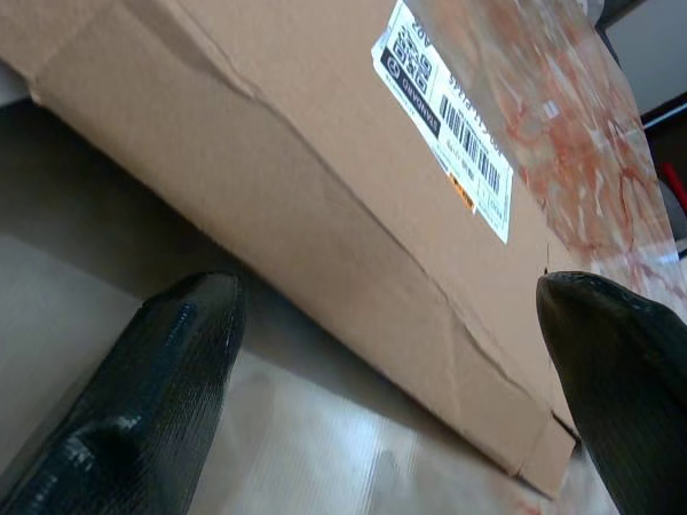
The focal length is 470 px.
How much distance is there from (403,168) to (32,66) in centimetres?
9.4

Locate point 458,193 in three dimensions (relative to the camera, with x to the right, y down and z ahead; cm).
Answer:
(4.2, -2.3, 16.9)

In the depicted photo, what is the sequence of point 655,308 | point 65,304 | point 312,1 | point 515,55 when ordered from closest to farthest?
point 655,308
point 65,304
point 312,1
point 515,55

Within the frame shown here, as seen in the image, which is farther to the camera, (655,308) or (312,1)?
(312,1)

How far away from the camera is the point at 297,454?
119 mm

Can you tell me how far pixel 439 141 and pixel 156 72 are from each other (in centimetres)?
11.0

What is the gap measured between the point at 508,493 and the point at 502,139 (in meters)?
0.214

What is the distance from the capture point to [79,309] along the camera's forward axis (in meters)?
0.098

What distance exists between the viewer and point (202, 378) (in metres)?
0.073

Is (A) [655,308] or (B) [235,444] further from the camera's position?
(B) [235,444]

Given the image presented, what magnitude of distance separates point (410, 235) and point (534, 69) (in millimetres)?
365

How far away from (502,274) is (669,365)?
0.118 meters

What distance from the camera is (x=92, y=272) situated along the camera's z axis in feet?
0.333

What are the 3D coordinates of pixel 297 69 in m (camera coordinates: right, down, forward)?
(-0.011, -0.045, 0.112)

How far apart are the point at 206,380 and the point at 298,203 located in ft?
0.148

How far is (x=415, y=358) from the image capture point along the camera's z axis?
0.135 meters

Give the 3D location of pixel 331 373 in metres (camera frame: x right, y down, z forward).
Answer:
(-0.003, 0.033, 0.134)

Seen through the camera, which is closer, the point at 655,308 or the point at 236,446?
the point at 655,308

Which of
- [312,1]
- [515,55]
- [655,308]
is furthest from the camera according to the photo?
[515,55]

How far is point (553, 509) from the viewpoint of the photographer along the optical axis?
0.182 meters

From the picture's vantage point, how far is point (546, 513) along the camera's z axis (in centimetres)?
17.8

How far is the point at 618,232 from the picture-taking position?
1.307 ft

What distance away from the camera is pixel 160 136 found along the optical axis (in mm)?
87
